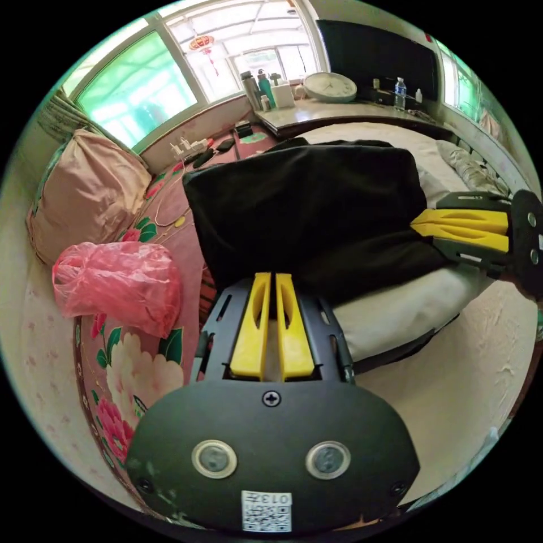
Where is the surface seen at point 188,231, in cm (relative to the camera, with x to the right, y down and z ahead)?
(-29.6, -15.3, 48.9)

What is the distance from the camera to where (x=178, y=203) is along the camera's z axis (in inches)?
23.16

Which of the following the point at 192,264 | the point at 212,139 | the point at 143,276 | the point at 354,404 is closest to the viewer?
the point at 354,404

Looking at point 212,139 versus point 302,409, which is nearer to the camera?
point 302,409

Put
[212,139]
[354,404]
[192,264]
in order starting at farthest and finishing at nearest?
[212,139] > [192,264] > [354,404]

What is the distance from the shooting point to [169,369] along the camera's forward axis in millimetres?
324

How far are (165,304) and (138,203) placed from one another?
0.916 meters

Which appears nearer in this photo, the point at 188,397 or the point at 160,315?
the point at 188,397

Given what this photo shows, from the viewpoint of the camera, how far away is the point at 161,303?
0.346 metres

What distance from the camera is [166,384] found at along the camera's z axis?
31.0 cm

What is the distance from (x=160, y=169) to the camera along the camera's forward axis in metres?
0.893

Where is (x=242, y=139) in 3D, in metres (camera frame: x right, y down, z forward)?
(-0.182, -0.786, 0.712)

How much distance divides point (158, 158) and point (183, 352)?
1349mm

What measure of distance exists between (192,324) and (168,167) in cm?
126.8

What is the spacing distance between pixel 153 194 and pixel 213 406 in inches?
46.04

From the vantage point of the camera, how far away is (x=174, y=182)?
70.3 cm

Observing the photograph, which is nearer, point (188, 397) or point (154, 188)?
point (188, 397)

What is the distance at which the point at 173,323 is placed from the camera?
36.7 centimetres

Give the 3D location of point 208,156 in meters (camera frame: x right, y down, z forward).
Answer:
(-0.359, -0.645, 0.683)

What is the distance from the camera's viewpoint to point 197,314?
358 mm

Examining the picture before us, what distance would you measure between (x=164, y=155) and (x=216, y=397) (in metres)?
1.454

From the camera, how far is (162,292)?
13.39 inches

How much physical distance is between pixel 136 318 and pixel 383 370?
0.563 m
